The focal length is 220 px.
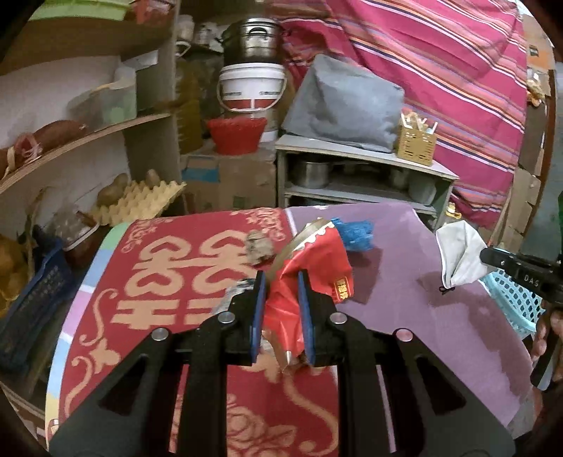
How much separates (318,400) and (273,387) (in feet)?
0.156

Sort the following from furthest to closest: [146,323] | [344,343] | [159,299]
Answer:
[159,299], [146,323], [344,343]

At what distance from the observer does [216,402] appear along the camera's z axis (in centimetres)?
3.9

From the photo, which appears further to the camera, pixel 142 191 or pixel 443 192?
pixel 443 192

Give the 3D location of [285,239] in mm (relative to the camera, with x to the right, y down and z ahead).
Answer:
(8, 26, 380)

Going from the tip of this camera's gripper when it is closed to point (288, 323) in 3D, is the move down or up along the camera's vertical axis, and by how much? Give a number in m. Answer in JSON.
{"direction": "down", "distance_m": 0.019}

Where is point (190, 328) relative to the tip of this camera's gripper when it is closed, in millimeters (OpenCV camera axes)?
(-109, 92, 95)

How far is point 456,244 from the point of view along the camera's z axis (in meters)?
0.194

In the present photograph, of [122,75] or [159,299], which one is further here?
[122,75]

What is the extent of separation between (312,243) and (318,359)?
0.066 meters

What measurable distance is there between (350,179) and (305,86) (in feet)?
1.602

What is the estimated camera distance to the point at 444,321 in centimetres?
22.3

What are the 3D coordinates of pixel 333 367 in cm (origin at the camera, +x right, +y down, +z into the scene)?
(5.6, 15.4, 19.2)

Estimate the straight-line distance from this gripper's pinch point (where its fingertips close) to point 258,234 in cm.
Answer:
19.8

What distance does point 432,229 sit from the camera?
2.705 ft

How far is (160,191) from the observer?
2.158ft

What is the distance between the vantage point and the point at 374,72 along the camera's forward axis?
32.35 inches

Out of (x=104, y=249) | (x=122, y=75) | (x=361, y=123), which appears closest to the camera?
(x=104, y=249)

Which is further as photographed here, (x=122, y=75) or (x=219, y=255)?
(x=122, y=75)

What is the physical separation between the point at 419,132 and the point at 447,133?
46.4cm

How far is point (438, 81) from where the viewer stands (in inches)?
29.11

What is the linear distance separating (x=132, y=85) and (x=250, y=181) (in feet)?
1.630

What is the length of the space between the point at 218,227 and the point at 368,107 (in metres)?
0.705

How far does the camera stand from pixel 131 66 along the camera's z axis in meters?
0.466

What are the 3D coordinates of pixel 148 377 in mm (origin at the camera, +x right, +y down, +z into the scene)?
(-39, 45, 43)

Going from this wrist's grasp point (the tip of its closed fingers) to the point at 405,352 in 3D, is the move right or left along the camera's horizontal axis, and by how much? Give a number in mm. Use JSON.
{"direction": "right", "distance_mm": 41}

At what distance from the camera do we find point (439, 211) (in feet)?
2.550
